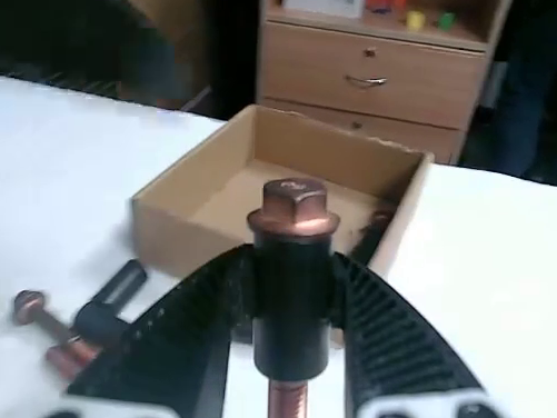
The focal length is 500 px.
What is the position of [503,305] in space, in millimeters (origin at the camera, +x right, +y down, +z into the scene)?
(145, 62, 318)

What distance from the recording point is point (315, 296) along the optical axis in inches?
4.86

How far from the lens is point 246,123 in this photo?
40.6 cm

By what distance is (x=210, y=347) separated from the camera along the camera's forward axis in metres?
0.10

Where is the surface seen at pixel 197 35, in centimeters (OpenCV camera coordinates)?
(-23.9, -51.5, 148.3)

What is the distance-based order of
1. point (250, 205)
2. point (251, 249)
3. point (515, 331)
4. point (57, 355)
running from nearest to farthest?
point (251, 249), point (57, 355), point (515, 331), point (250, 205)

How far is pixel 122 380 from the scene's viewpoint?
0.09 meters

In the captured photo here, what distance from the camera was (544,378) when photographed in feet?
0.90

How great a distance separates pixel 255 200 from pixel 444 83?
85.2 centimetres

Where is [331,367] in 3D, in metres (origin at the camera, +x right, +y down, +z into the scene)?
(0.029, 0.086, 0.277)

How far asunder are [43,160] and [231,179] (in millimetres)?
158

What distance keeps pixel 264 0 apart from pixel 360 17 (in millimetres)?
228

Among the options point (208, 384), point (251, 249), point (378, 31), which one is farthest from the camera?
point (378, 31)

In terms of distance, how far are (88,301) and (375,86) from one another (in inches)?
39.20

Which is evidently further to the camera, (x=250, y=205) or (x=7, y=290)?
(x=250, y=205)

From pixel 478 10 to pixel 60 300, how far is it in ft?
3.79

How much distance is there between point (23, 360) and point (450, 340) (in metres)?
0.23

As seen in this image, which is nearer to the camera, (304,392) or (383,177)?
(304,392)

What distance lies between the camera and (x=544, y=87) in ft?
3.83

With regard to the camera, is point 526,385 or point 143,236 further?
point 143,236

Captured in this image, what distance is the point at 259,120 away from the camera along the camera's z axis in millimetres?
419

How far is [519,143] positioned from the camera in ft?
4.20

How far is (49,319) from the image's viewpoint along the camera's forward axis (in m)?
0.28
